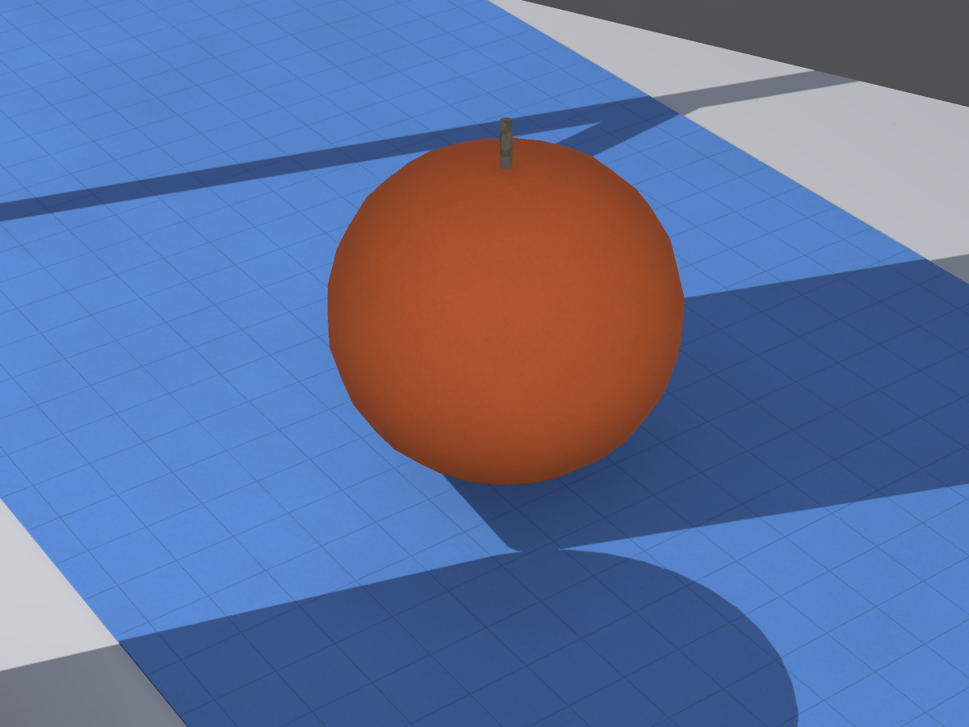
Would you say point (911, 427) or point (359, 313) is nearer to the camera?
point (359, 313)

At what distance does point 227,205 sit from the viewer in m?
0.521

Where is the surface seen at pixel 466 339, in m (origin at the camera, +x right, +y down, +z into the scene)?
(-0.003, -0.005, 0.382)

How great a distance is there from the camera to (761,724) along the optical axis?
366 mm

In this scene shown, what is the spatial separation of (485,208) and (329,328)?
4.5 cm

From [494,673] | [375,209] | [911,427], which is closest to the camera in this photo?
[494,673]

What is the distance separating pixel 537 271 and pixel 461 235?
16 mm

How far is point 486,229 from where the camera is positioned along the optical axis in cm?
38.5

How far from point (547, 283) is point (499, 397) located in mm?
24

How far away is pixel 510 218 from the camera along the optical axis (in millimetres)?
386

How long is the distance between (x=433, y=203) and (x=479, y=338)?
0.030 m

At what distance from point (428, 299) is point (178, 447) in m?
0.082

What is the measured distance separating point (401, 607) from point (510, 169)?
0.292 feet

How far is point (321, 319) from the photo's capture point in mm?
477

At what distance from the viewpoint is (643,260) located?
15.52 inches

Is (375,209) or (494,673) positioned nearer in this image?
(494,673)

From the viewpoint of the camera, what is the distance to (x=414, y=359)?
1.269ft

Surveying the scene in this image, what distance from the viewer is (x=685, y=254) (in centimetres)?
50.1

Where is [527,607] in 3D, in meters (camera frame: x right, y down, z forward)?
(0.008, 0.048, 0.392)

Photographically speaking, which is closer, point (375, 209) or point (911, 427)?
point (375, 209)

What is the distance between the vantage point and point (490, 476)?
15.86 inches

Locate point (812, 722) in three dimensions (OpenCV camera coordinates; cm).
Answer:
(6.0, 6.6, 36.6)

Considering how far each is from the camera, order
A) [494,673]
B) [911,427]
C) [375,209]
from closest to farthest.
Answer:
[494,673]
[375,209]
[911,427]
